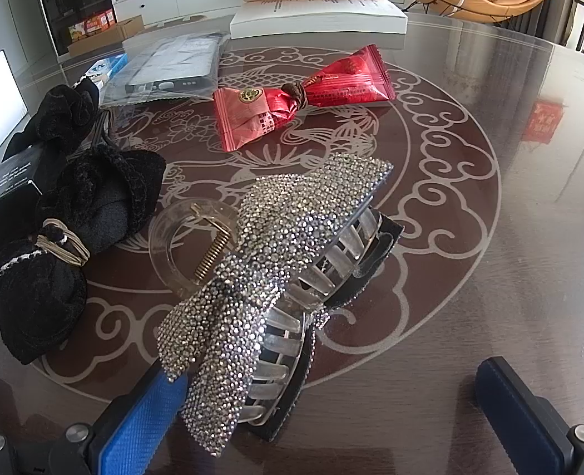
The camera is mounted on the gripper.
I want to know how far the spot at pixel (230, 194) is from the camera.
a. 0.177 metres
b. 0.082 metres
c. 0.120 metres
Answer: a.
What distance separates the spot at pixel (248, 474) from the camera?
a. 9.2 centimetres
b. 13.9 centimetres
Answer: a.
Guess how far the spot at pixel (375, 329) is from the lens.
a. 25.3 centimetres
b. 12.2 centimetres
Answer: b.
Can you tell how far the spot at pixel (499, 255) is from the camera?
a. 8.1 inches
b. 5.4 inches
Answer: b.
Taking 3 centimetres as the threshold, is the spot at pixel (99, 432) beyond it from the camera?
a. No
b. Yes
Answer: b.
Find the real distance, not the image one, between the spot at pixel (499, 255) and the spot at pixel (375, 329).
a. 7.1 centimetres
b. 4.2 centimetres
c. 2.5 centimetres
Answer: a.
